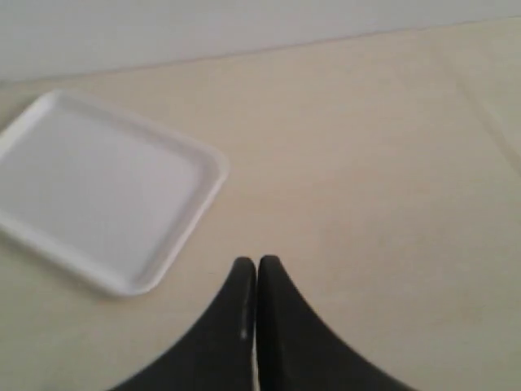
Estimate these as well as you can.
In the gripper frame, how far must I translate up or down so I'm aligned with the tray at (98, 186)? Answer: down: 95 mm
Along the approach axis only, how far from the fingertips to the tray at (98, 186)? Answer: 322 mm
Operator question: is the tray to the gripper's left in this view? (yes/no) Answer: yes
